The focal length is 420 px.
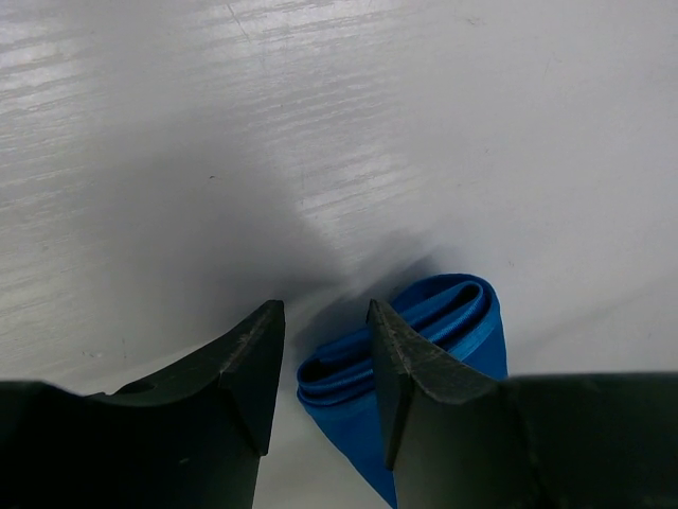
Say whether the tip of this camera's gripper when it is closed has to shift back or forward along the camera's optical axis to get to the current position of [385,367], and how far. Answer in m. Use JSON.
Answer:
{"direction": "back", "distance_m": 0.049}

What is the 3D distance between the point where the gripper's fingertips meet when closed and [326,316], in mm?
12

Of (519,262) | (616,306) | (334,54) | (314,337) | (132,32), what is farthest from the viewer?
(616,306)

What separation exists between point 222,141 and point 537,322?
18.8cm

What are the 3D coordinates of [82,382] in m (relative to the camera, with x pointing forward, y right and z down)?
(0.132, -0.083, 0.039)

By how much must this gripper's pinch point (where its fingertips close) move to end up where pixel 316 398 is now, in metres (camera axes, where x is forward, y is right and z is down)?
(0.006, -0.004, 0.035)

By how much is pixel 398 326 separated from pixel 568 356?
194 millimetres

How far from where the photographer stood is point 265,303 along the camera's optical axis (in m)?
0.135

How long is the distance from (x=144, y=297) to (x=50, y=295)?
2.4 cm

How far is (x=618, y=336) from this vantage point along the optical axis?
10.60 inches

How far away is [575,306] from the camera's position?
9.10 inches

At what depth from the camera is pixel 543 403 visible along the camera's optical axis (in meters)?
0.033

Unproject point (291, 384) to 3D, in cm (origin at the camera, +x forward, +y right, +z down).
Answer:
(17.0, -2.1, 5.1)

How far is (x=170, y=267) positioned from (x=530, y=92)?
0.458 feet

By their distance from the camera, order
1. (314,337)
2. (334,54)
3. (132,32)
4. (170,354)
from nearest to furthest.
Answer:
(132,32) < (334,54) < (170,354) < (314,337)

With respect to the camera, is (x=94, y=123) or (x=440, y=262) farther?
(x=440, y=262)

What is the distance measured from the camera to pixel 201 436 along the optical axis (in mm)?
64

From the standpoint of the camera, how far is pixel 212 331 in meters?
0.143

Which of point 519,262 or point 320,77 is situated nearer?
point 320,77

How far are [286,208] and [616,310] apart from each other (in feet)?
0.740

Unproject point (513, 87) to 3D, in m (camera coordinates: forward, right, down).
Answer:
(0.147, 0.061, -0.062)

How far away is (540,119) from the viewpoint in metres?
0.159

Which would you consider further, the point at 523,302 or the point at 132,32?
the point at 523,302

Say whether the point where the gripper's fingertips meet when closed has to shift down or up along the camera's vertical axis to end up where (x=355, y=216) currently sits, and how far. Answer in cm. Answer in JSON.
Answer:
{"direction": "up", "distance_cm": 3.1}

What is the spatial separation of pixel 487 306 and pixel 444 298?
0.060ft

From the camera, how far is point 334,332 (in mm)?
166

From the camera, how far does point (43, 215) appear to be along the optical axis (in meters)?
0.106
